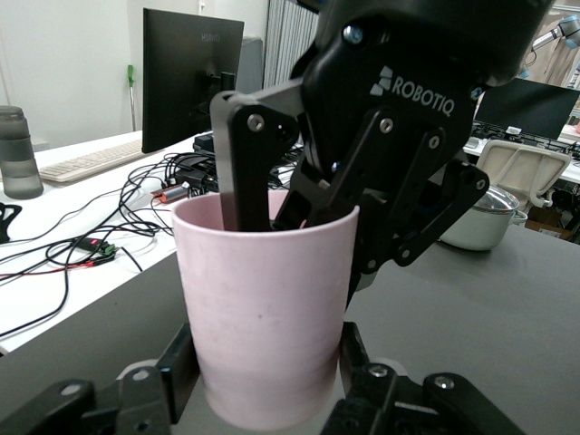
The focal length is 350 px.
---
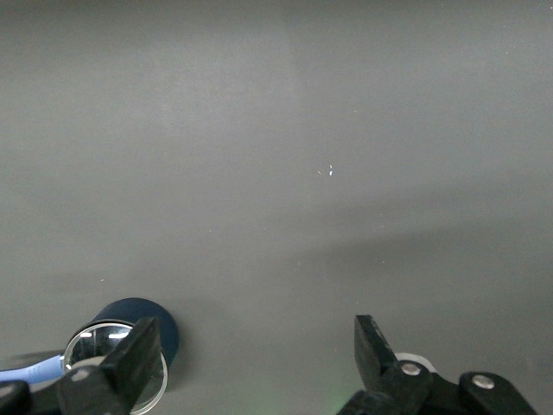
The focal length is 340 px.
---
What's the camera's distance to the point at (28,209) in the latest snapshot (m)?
0.567 metres
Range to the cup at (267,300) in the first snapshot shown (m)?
0.103 metres
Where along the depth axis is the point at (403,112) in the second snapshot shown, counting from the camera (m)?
0.525 metres
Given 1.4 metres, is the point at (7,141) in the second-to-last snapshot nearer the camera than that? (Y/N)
Y
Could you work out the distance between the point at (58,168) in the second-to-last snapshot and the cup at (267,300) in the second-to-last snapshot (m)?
1.131 metres
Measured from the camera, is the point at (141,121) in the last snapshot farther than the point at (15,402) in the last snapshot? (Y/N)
Y
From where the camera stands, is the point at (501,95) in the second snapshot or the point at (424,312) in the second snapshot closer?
the point at (501,95) in the second snapshot
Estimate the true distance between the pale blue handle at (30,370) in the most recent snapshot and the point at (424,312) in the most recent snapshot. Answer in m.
0.693 metres
